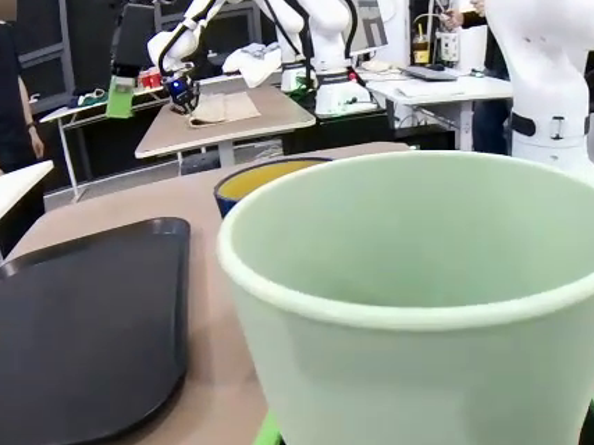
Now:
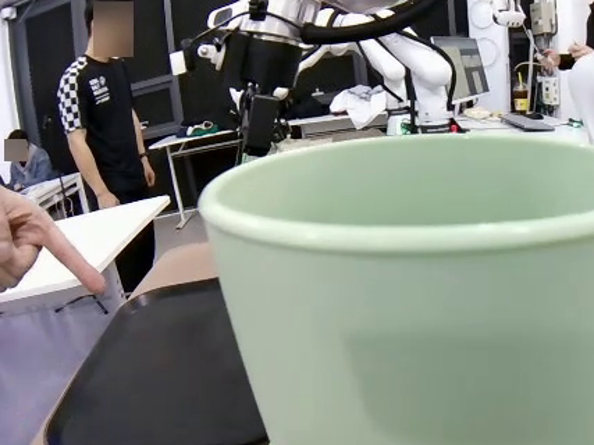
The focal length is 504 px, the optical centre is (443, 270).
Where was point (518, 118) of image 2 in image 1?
[418, 70]
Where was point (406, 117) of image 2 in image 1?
[302, 70]
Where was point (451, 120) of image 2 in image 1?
[349, 68]
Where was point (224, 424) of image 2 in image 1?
[93, 412]
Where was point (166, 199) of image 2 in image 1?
[48, 165]
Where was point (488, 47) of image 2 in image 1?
[387, 3]
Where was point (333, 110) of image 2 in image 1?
[225, 70]
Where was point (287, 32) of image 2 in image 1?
out of view
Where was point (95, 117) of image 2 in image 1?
out of view
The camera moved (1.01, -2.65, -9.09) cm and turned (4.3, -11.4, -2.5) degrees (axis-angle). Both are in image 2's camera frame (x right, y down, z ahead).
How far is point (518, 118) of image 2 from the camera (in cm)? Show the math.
In image 1: (418, 70)
Lens distortion: too large to triangulate
Depth by eye ≈ 244.8 cm
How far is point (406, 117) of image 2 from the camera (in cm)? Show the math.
In image 1: (302, 70)
Lens distortion: too large to triangulate
Depth by eye ≈ 242.8 cm
